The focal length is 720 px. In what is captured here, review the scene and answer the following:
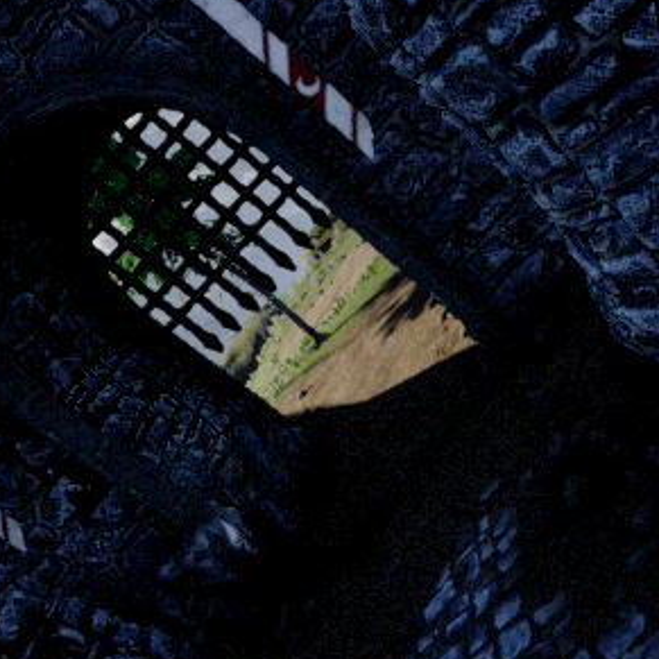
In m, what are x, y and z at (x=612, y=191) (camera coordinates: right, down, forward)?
(2.24, -1.10, 5.41)

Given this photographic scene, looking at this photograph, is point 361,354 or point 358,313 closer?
point 361,354

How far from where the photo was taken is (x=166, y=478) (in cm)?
1101

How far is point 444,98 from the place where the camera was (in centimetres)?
589

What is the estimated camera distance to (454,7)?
496 cm

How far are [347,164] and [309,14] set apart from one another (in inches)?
74.3

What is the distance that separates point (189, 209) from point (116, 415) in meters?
3.53

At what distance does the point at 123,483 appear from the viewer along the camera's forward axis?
10741 millimetres

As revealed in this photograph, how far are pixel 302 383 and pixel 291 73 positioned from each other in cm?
1206

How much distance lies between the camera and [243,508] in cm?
1189

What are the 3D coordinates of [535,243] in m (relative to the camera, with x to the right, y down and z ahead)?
(2.82, -1.19, 9.50)

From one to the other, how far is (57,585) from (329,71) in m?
8.45

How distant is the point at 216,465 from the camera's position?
1246 cm

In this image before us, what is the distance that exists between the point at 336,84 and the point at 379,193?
4.88ft

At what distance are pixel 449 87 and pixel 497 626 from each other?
4.47m

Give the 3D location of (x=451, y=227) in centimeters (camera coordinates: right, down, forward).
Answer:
(167, -139, 948)

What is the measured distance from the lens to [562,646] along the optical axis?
542cm

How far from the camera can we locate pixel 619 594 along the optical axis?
17.2 feet

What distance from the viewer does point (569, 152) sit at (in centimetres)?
535
